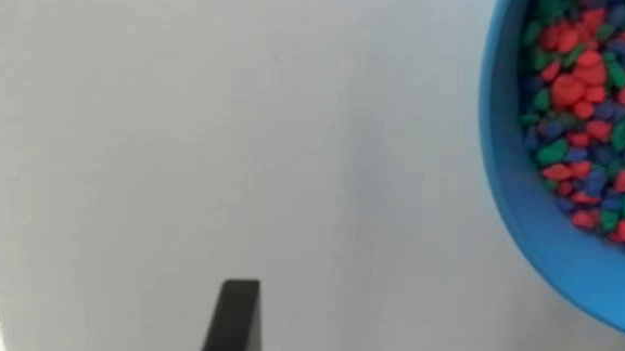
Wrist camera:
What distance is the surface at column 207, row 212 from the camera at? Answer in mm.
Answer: ~300 mm
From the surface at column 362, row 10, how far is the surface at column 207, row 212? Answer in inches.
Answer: ~4 in
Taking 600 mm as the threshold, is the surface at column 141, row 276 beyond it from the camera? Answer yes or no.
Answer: No
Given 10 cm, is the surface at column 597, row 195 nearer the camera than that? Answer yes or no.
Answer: No
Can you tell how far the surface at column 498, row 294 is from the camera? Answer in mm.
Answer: ~311 mm
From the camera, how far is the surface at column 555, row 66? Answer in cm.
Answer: ~22 cm
